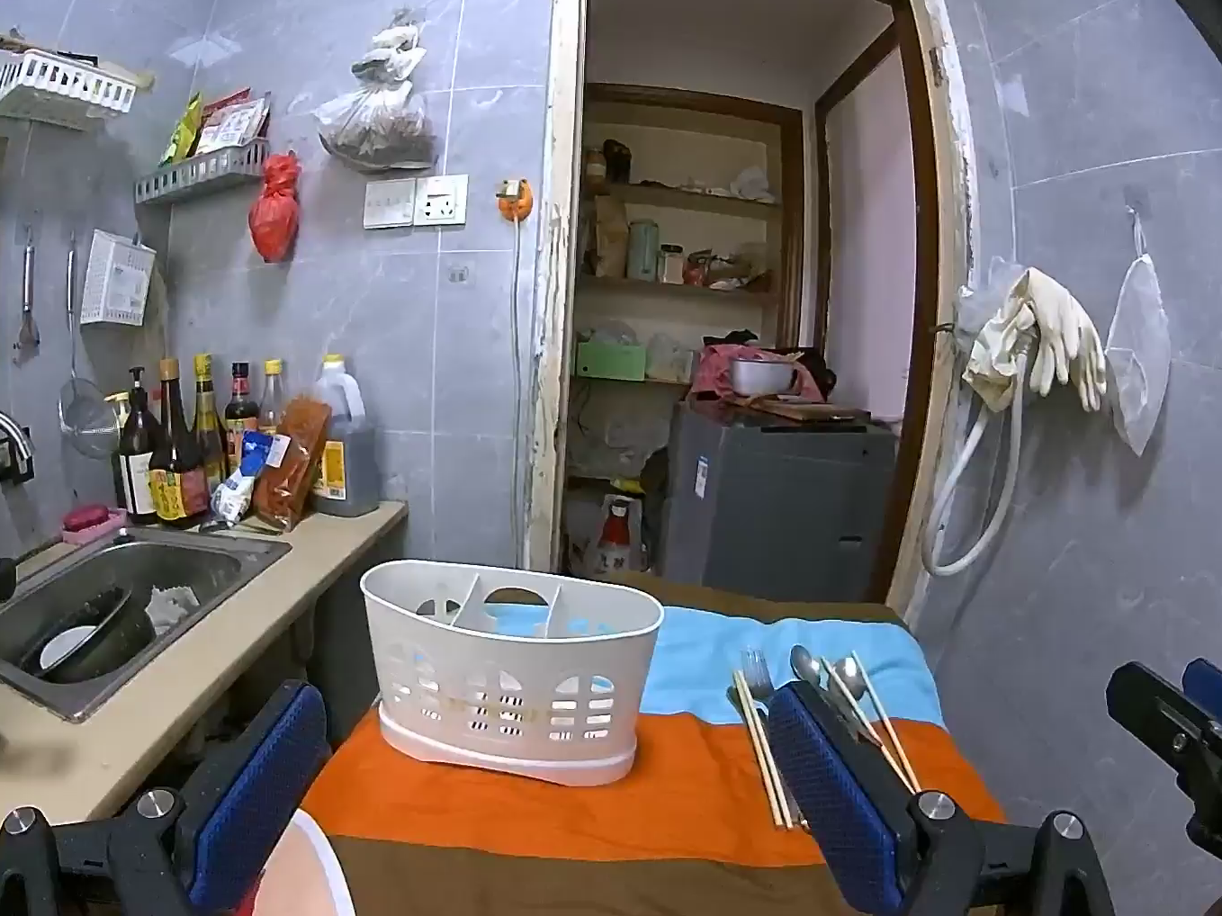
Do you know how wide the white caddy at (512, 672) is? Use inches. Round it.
The white caddy at (512, 672) is approximately 7 inches in width.
